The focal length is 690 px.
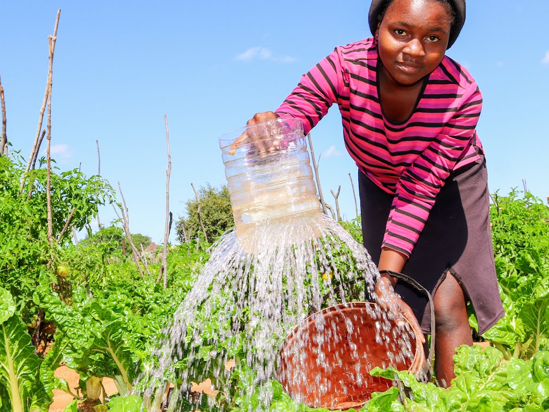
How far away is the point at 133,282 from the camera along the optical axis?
4516 mm

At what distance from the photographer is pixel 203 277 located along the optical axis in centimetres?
273

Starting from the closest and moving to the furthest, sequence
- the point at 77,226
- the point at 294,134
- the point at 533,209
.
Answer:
the point at 294,134
the point at 77,226
the point at 533,209

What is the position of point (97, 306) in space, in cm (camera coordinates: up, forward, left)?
(-46, 313, 82)

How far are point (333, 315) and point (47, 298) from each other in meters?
1.49

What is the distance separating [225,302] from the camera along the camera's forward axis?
10.7 ft

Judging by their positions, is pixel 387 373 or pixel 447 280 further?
pixel 447 280

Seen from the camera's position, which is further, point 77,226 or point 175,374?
point 77,226

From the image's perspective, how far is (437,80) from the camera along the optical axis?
253 centimetres

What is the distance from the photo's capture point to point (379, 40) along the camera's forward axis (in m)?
2.41

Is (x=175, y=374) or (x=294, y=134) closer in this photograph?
(x=294, y=134)

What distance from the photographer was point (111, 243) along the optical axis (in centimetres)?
489

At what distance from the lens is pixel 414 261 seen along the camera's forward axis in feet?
9.40

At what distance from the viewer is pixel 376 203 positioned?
2996mm

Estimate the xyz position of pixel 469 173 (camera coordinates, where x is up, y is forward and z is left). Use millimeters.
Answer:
(124, 2761, -740)

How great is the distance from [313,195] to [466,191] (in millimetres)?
688

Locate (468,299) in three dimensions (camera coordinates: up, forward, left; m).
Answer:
(-0.38, 2.91, -0.78)

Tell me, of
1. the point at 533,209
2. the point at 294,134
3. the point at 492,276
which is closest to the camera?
the point at 294,134

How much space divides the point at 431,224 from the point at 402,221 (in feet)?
0.95

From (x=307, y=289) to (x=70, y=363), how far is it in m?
1.23

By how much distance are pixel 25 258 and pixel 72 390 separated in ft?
2.95

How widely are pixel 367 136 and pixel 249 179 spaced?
578mm

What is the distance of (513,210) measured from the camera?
6.93 metres
